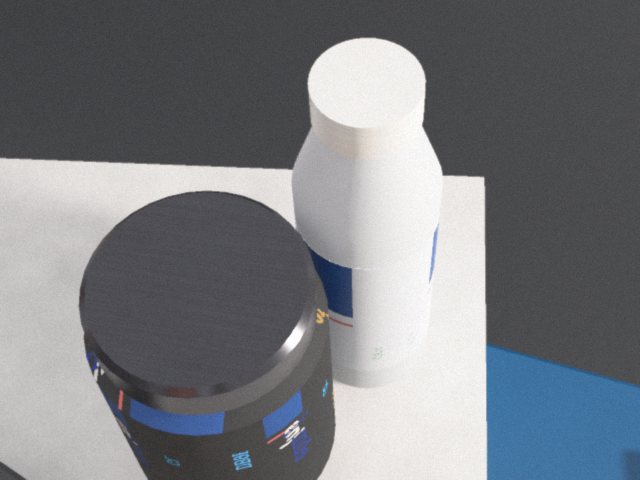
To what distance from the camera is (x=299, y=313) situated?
0.276 meters

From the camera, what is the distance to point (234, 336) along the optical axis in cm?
27.3

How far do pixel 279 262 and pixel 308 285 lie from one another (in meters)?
0.011

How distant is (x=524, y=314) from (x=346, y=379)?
625 mm

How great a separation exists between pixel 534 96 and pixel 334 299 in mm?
439

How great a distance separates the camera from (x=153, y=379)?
26.8 cm

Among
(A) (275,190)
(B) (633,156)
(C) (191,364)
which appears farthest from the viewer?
(B) (633,156)

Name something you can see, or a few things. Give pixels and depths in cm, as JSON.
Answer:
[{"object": "jar", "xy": [212, 340], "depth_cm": 27.3}]

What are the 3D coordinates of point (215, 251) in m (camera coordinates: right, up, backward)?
(-0.029, -0.003, -0.287)

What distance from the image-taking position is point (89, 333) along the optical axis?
0.276 metres

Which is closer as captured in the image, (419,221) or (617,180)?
(419,221)

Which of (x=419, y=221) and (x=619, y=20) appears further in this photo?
(x=619, y=20)

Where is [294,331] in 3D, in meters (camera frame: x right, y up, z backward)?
(-0.007, -0.024, -0.274)

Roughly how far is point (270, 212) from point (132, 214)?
1.53 inches

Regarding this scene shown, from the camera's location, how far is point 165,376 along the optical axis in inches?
10.55

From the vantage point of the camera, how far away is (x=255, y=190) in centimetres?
42.5

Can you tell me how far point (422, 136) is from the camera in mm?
287

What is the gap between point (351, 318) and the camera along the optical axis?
0.333m
